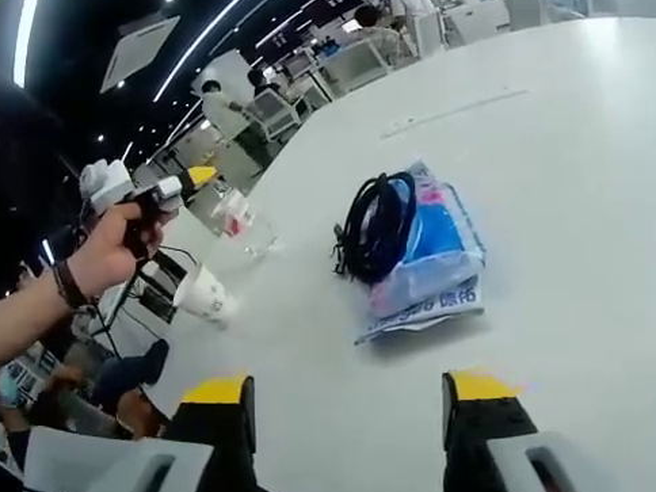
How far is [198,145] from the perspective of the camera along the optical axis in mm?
4776

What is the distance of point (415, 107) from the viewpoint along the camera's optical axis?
20.99 inches

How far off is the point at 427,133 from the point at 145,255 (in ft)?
1.487

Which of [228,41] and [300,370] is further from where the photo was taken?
[228,41]

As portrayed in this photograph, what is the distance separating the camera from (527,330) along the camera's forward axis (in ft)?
0.499

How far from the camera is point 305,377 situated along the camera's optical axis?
24.5 cm

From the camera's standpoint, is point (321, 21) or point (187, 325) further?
point (321, 21)

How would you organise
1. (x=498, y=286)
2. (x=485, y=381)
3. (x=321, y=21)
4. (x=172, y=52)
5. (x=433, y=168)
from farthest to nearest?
(x=172, y=52) → (x=321, y=21) → (x=433, y=168) → (x=498, y=286) → (x=485, y=381)

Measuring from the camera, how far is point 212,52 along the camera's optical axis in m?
4.203

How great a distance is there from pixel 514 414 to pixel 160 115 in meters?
6.216

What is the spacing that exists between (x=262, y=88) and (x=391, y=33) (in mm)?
1442

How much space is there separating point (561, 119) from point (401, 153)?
252 mm

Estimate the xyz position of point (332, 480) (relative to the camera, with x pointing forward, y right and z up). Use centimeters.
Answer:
(15.8, 0.0, -17.1)

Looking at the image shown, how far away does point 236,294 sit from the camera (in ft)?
1.452

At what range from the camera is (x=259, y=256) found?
475 mm

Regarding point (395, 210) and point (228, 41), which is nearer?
point (395, 210)

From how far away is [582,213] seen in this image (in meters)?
0.170

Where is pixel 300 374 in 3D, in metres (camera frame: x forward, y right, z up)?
(0.251, -0.028, -0.121)

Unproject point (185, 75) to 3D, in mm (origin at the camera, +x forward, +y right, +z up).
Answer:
(4239, -2753, 3243)

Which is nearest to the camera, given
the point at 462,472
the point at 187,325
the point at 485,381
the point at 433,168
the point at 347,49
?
the point at 462,472

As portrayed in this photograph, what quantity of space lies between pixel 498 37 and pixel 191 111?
17.949 feet

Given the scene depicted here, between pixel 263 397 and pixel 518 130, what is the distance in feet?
1.433

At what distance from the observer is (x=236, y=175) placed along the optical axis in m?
4.547
